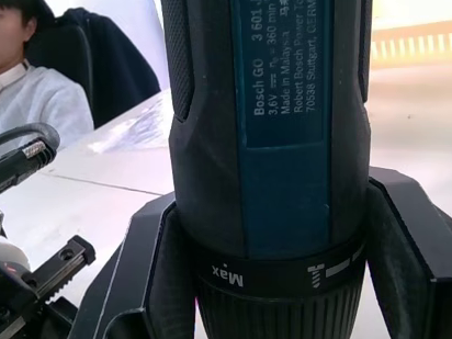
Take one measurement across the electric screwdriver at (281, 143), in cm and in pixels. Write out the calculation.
Real size ≈ 3.5 cm
Edge pixels: (169, 143), (369, 143)
Size in pixels = 369 - 169 = 200 px
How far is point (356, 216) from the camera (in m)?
0.077
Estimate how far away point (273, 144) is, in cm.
6.6
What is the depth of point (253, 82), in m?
0.063
